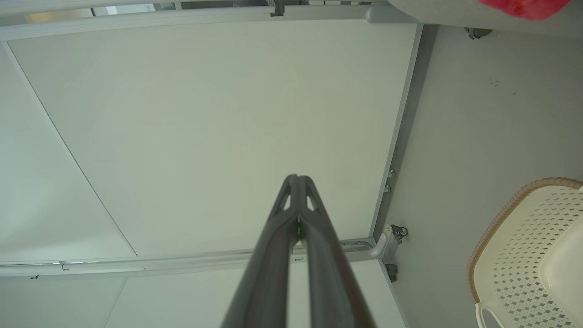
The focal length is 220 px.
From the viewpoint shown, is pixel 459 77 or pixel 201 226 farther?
pixel 201 226

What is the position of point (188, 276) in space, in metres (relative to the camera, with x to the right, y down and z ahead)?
(-0.472, 0.527, 1.016)

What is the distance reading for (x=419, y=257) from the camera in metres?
0.841

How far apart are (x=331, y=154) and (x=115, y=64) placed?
29.54 inches

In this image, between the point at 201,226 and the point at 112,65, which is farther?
the point at 201,226

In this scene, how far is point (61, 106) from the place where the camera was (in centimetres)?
68.7

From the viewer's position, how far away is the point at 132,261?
3.542 ft

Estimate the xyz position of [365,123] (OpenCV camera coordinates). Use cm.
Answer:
(26.4, -13.9, 79.4)

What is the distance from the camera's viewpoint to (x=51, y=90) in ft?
2.165

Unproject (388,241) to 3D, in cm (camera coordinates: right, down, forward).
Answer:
(41.8, 33.9, 94.9)

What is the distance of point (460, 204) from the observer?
62.5 centimetres

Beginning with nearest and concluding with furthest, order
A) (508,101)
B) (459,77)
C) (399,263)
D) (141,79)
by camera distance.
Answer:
(508,101)
(459,77)
(141,79)
(399,263)

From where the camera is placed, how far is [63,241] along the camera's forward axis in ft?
3.259

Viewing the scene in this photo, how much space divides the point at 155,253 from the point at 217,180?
575mm

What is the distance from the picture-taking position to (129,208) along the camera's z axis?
92.6 cm

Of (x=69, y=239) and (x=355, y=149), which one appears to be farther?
(x=69, y=239)

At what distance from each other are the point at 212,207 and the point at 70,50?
0.688 m

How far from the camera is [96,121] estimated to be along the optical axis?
0.722 metres

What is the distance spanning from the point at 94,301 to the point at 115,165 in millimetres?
646

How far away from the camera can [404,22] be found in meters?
0.622

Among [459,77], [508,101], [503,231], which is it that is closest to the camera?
[503,231]

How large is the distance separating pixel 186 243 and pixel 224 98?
2.447 feet

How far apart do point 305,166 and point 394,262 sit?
642 mm
